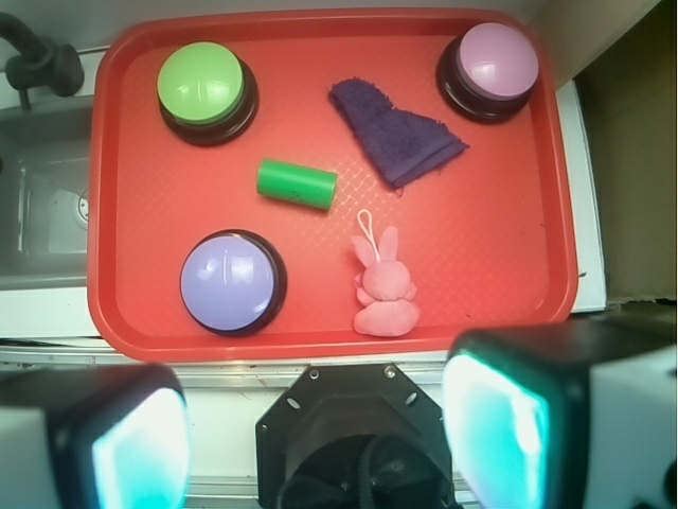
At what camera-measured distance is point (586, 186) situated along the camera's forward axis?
0.306 metres

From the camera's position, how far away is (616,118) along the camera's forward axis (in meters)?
0.277

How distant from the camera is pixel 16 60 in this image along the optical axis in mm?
269

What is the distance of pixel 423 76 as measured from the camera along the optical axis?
0.998 ft

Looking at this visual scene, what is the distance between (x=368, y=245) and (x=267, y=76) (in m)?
0.177

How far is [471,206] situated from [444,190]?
0.027 m

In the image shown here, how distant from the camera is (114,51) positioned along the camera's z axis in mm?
293

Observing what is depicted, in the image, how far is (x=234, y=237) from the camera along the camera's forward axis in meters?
0.263

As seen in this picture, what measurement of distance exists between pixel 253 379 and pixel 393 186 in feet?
0.651

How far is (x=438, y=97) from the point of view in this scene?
0.994 feet

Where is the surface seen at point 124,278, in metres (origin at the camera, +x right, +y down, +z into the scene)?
(-0.168, 0.016, 0.292)

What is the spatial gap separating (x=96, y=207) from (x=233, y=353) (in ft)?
0.548

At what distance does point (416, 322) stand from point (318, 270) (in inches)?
3.62

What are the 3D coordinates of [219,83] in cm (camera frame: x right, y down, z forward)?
(-8.2, -14.1, 27.3)

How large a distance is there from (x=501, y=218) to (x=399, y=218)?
0.293 feet

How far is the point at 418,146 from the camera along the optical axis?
0.952 ft

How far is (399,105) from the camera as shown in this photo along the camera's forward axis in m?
0.301

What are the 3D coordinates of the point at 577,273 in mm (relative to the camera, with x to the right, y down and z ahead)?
(215, 11, 282)
